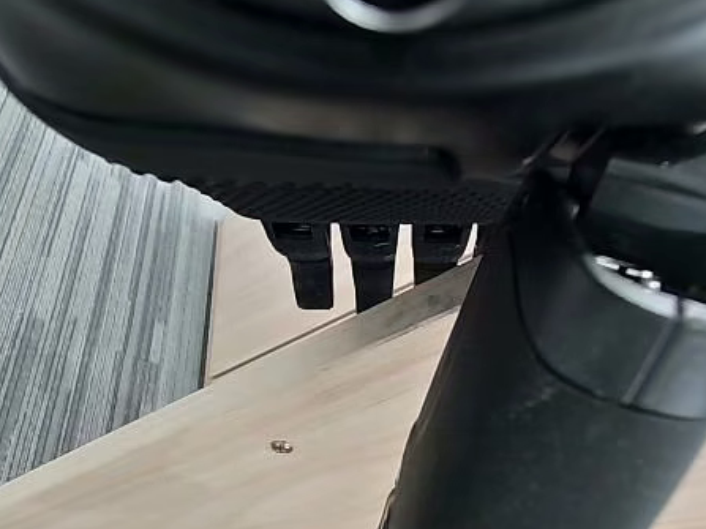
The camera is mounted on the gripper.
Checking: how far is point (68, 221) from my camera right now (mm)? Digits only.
889
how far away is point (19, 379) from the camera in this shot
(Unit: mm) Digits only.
738
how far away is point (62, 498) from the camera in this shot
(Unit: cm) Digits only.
25
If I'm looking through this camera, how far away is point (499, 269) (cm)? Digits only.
6
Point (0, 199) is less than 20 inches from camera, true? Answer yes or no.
No.
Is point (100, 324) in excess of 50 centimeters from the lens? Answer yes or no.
Yes.
